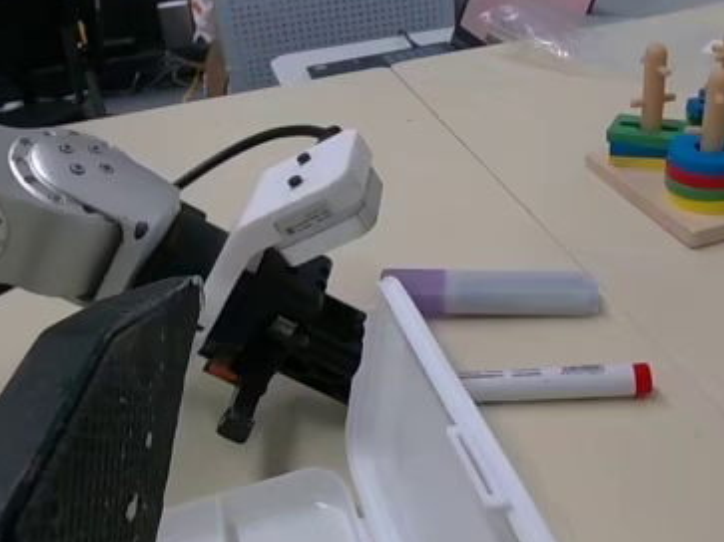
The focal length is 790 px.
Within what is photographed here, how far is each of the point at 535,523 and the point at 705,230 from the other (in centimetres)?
36.6

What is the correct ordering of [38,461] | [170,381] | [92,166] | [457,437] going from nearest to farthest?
1. [38,461]
2. [170,381]
3. [457,437]
4. [92,166]

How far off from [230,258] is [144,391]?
0.785ft

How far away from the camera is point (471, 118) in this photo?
708 mm

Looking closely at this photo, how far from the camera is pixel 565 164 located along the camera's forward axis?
0.617m

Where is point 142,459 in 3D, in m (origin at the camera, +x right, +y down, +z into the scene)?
(-0.023, 0.019, 0.083)

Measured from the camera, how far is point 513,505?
0.661ft

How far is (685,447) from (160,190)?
0.873 ft

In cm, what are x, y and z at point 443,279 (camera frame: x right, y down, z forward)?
(4.8, 0.5, 46.5)

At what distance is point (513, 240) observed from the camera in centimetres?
52.9

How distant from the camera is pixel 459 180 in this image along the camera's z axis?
610mm

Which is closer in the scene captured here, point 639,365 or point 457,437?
point 457,437

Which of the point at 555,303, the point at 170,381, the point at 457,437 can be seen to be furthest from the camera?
the point at 555,303

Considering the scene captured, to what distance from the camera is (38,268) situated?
1.026ft

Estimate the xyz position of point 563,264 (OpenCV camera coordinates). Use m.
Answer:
(0.129, -0.005, 0.500)

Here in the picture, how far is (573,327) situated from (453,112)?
335mm

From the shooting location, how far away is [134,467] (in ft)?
0.266

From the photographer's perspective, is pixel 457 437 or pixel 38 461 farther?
pixel 457 437

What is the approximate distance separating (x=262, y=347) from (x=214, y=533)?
8.2cm

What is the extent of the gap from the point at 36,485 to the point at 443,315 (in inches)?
16.22

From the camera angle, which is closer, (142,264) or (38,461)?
(38,461)

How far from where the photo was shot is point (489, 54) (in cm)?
84.6

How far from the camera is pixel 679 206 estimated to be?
20.91 inches
